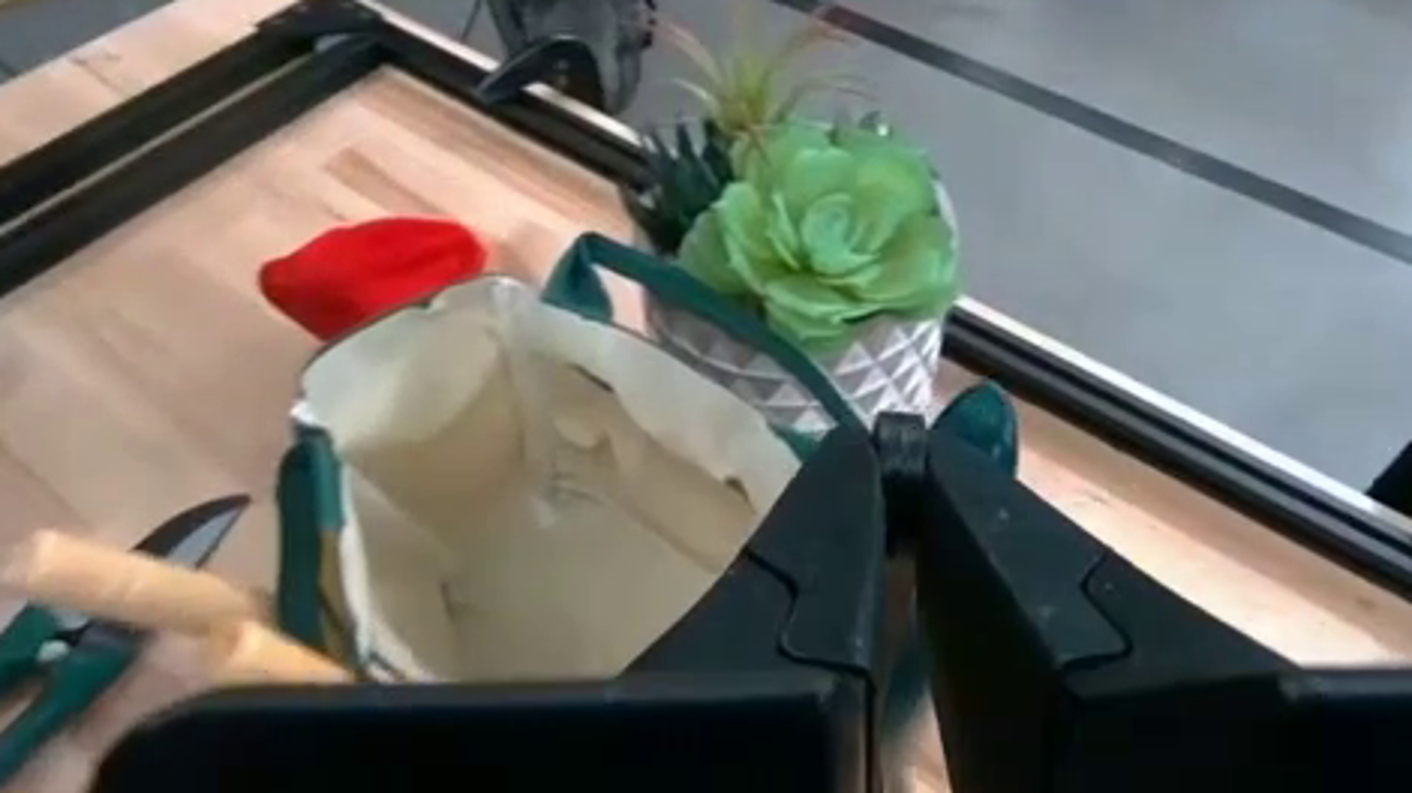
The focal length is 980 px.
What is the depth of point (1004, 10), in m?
2.415
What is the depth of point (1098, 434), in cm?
48.2
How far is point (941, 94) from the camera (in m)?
2.180
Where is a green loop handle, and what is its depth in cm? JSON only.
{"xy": [572, 292], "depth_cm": 35.3}
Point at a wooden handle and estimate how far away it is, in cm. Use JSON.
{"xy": [97, 581], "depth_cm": 24.0}
